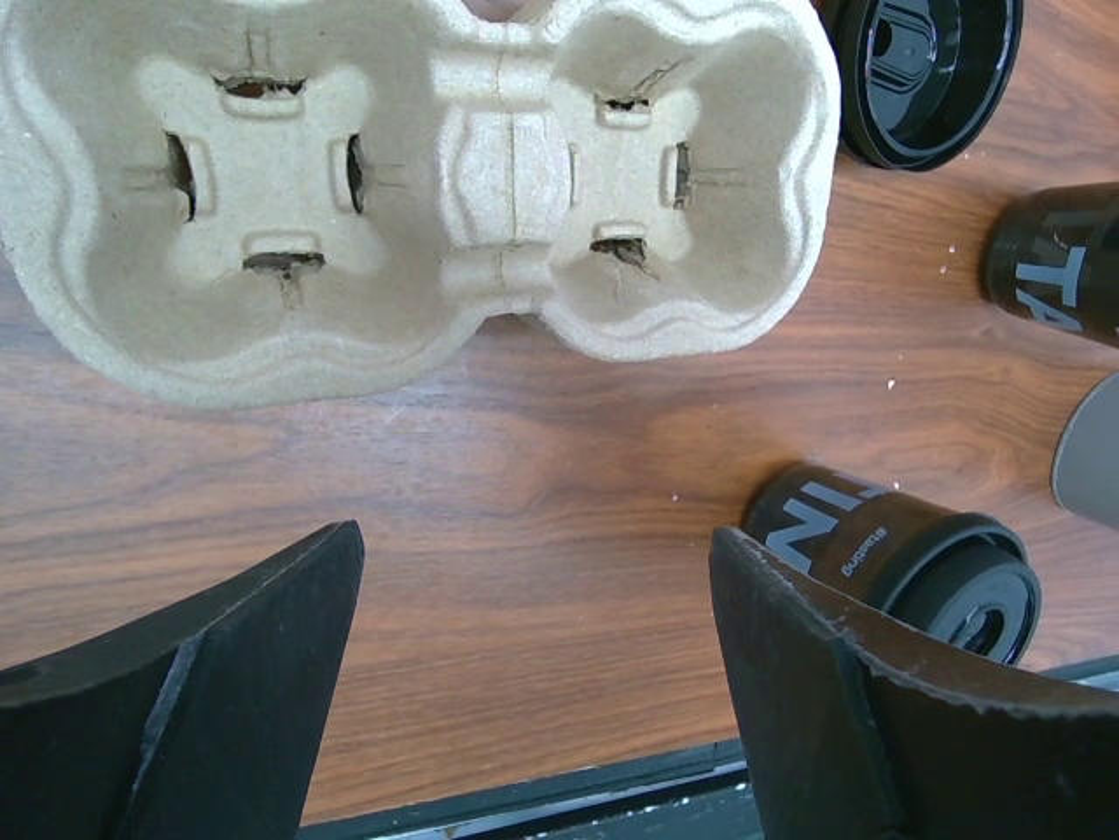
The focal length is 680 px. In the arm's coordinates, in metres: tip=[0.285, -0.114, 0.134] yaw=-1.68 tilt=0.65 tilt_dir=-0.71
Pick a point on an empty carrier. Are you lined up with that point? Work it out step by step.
Empty carrier: pixel (499, 210)
Going straight down, the gripper lands at: (414, 395)
Gap right in the picture ~ 0.010 m
Gap up in the picture ~ 0.066 m
Picture right, in the arm's axes = (cos(yaw), sin(yaw)) = (cos(-1.68), sin(-1.68)) = (-0.109, -0.994)
Picture up, in the arm's axes = (-sin(yaw), cos(yaw)) = (0.994, -0.109)
Move = gap right * picture right + gap up * picture up = 0.010 * (-0.109, -0.994) + 0.066 * (0.994, -0.109) = (0.065, -0.017) m
Target = tip + move = (0.285, -0.114) + (0.065, -0.017) = (0.350, -0.131) m
Length of the move = sqrt(0.065**2 + (-0.017)**2) = 0.067 m
Lined up (within 0.02 m)? 0.067 >= 0.02, so no
